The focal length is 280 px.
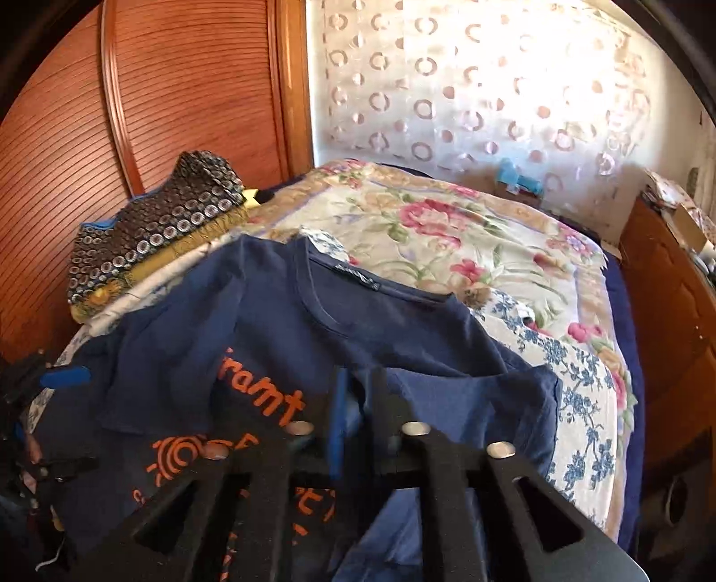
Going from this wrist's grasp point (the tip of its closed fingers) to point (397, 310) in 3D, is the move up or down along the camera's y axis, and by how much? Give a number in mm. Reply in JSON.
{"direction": "up", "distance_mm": 31}

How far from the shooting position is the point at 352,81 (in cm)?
151.0

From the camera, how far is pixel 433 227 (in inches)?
35.13

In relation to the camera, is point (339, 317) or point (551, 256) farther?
point (551, 256)

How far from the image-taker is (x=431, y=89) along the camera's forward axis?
1340 mm

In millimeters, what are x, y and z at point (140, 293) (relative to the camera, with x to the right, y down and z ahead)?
(-288, -17, 287)

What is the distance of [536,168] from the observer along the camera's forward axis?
53.10 inches

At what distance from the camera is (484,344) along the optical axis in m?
0.23

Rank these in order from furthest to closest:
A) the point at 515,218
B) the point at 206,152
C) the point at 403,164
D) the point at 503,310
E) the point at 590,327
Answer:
the point at 403,164 → the point at 515,218 → the point at 590,327 → the point at 503,310 → the point at 206,152

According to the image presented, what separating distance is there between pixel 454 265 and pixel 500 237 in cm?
28.0

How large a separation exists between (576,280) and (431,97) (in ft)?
4.75

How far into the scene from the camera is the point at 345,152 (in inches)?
77.64

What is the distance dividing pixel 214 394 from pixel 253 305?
0.11m

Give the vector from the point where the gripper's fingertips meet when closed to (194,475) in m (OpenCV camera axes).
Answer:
(-0.044, 0.009, -0.075)

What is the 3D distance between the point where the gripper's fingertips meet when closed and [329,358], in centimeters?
11.8

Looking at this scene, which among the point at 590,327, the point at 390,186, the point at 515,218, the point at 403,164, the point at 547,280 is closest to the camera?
the point at 590,327

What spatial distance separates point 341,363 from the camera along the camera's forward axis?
9.43 inches

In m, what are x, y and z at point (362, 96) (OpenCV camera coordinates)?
(0.045, -1.500, 1.574)

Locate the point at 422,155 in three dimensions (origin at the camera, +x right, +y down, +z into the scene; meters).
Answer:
(0.466, -1.054, 1.706)

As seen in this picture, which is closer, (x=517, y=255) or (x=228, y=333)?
(x=228, y=333)

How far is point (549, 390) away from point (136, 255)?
1.475ft

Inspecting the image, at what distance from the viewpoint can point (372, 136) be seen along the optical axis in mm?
1775

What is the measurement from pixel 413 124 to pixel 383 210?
43.84 inches

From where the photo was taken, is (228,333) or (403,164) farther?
(403,164)

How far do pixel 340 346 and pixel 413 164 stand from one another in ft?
6.29

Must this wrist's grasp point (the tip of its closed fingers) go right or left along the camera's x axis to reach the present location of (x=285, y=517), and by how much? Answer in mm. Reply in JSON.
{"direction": "left", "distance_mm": 17}

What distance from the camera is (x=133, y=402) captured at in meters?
0.20
